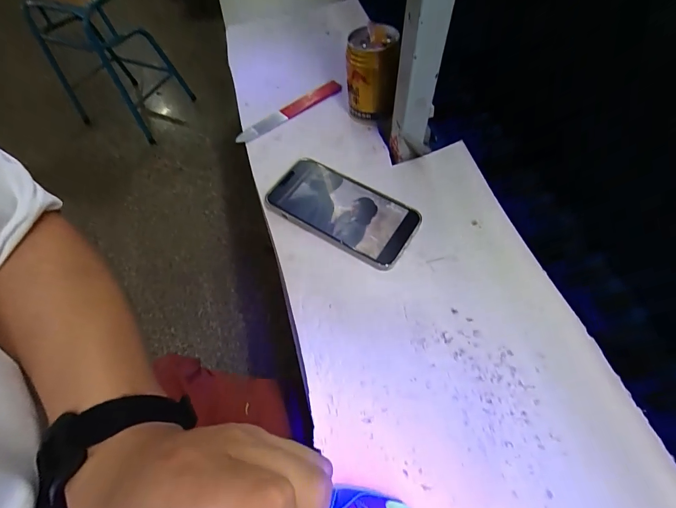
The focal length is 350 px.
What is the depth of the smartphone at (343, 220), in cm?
37.9
